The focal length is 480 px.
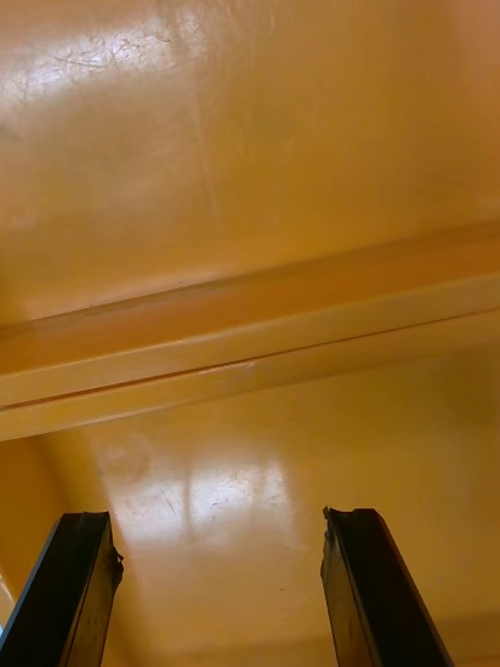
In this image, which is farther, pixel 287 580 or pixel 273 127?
pixel 287 580

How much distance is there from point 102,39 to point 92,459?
0.236m

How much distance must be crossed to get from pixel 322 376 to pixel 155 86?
0.518 feet

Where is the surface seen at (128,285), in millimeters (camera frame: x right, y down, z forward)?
(-67, -26, 257)

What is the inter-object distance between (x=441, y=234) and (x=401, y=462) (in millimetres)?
138

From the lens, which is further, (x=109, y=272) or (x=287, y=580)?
(x=287, y=580)

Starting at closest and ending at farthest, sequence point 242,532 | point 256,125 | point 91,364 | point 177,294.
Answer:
1. point 91,364
2. point 256,125
3. point 177,294
4. point 242,532

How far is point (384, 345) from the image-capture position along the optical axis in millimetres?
199

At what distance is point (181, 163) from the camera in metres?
0.234

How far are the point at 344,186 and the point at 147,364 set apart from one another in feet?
0.430

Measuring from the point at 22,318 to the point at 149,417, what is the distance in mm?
94

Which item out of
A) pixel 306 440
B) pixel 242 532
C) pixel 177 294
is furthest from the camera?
pixel 242 532

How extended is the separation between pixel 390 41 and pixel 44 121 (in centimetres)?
17.1

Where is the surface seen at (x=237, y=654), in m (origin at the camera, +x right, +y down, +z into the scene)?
(-0.010, 0.232, 0.357)

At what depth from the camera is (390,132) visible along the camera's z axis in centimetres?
22.9

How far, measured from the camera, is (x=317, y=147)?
0.760 feet

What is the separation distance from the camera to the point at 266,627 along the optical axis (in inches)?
13.67

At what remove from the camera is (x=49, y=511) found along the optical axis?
0.293 meters

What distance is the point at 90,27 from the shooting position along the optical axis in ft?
0.691

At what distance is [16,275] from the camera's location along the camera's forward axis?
0.837 feet

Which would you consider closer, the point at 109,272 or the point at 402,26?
the point at 402,26

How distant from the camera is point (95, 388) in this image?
208mm

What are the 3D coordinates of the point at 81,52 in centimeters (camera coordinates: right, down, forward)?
(-8.1, -13.5, 21.5)
